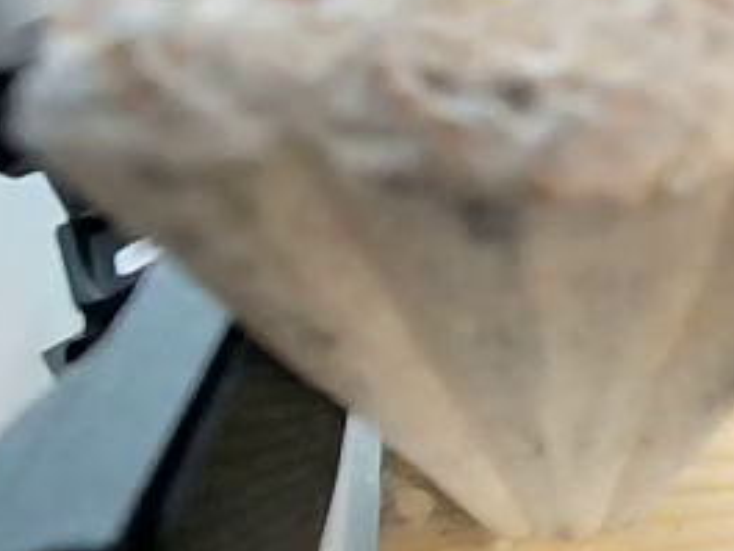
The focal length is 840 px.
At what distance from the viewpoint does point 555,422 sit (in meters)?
0.077

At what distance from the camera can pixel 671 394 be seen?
0.073 metres

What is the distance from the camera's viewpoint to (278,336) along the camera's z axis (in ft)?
0.223

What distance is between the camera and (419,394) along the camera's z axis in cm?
7.5

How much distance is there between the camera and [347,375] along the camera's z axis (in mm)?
74

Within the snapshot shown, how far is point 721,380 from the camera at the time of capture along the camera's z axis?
7.4 centimetres
